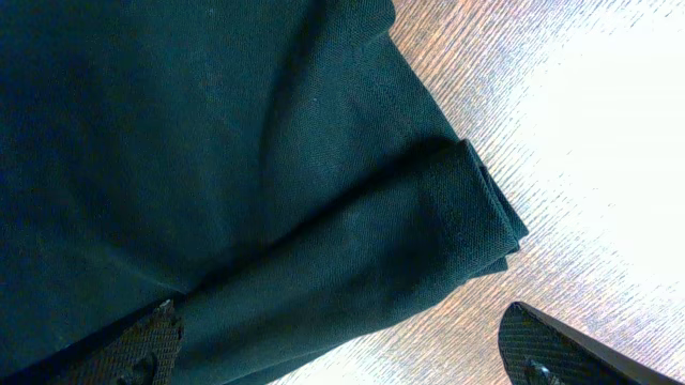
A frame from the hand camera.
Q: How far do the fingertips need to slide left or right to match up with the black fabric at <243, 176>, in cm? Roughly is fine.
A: That's 5cm to the left.
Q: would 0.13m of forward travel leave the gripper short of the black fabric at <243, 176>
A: no
